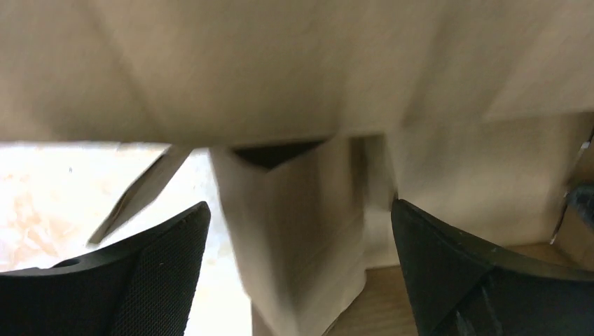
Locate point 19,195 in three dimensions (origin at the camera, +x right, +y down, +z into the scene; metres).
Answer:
(-0.168, 0.016, 0.178)

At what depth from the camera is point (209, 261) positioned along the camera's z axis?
18.7cm

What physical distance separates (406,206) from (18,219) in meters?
0.225

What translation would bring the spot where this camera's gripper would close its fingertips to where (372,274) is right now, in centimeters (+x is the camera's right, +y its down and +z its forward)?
(4.1, 4.2, 2.5)

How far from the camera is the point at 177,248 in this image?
0.364ft

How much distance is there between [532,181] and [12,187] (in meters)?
0.292

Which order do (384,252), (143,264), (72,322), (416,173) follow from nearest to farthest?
1. (72,322)
2. (143,264)
3. (416,173)
4. (384,252)

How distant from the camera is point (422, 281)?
113 mm

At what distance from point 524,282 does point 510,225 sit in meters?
0.127

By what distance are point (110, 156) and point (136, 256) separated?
4.33 inches

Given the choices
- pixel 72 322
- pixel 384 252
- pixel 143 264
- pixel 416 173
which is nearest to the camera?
pixel 72 322

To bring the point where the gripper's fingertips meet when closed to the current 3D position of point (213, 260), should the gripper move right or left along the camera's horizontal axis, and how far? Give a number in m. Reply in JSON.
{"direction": "left", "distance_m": 0.054}

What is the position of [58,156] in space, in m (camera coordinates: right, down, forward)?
(-0.139, -0.007, 0.170)

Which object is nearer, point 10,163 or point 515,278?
point 515,278

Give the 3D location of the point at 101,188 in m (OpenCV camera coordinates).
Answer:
(-0.117, 0.012, 0.175)

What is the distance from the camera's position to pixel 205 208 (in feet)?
0.469

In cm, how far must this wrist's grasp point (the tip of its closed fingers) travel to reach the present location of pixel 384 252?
6.1

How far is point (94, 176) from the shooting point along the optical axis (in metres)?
0.173

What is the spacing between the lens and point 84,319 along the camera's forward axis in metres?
0.064

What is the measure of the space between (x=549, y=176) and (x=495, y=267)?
0.118 m

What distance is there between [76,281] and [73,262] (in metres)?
0.018

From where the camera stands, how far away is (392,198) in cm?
15.8

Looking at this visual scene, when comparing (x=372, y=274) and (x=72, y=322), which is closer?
(x=72, y=322)

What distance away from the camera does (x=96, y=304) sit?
2.66 inches

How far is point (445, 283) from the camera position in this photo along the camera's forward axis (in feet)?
0.309

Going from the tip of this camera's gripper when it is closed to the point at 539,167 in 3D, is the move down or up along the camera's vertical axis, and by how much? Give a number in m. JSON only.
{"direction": "up", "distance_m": 0.019}

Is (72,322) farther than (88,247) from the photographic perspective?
No
